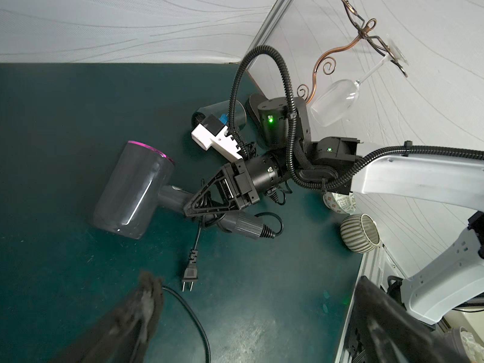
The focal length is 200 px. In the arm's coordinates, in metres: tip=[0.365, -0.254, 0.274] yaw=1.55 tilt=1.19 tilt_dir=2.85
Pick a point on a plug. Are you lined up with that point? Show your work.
Plug: pixel (190, 274)
Going straight down, the gripper lands at: (146, 321)
Offset right in the image ≈ 0.043 m
Offset up in the image ≈ 0.057 m
Image right, in the arm's axes = (cos(yaw), sin(yaw)) = (cos(1.55), sin(1.55)) = (0.021, 1.000)
Image up, in the arm's axes = (-sin(yaw), cos(yaw)) = (-1.000, 0.021)
Move = offset right * image right + offset up * image up = 0.043 * (0.021, 1.000) + 0.057 * (-1.000, 0.021) = (-0.056, 0.044) m
New position = tip + move = (0.365, -0.254) + (-0.056, 0.044) = (0.309, -0.210) m
Length of the move = sqrt((-0.056)^2 + 0.044^2) = 0.071 m
Lined up (within 0.02 m)? 0.071 >= 0.02, so no
